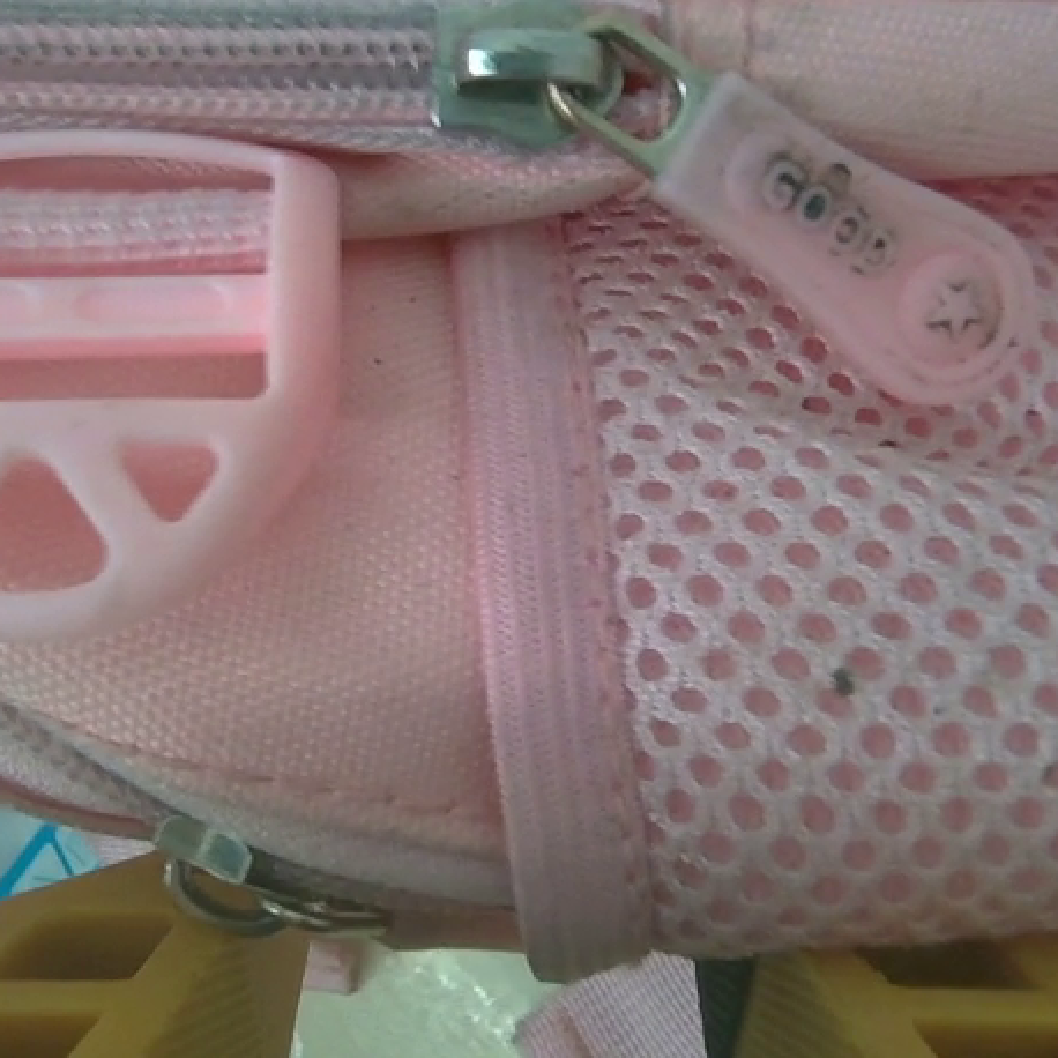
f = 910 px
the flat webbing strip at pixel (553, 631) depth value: 6.6 cm
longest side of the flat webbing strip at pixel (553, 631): 5.8 cm
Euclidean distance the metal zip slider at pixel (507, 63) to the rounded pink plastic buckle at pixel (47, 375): 4.0 cm
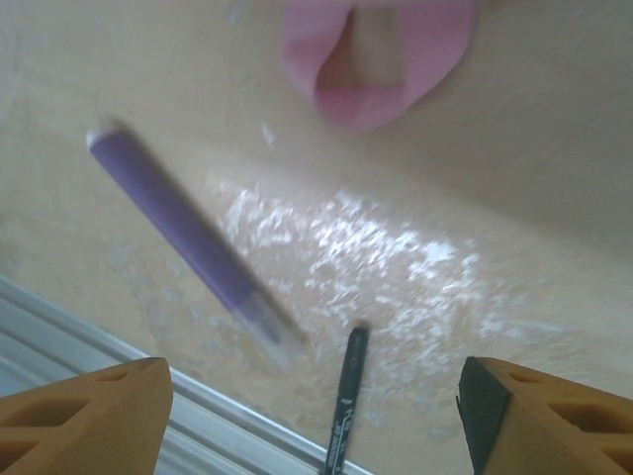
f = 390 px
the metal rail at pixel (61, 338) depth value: 23.9 cm
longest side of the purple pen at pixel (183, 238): 14.0 cm
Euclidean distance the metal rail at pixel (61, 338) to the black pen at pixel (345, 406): 18.2 cm
